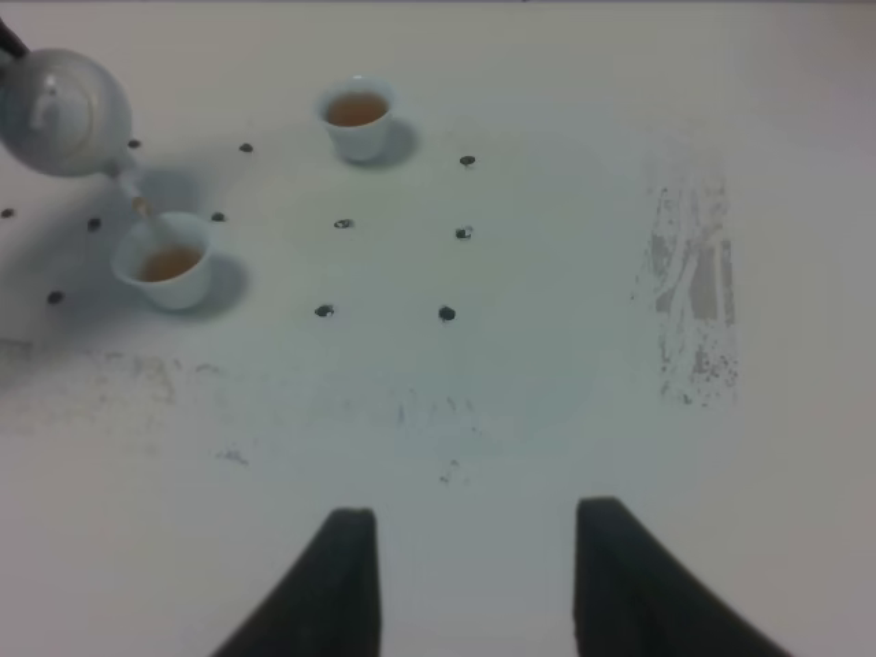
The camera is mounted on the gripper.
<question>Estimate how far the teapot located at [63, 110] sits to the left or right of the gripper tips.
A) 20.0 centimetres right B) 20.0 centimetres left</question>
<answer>B</answer>
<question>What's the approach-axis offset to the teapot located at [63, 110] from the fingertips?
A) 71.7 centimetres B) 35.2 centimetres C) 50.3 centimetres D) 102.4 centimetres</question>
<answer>B</answer>
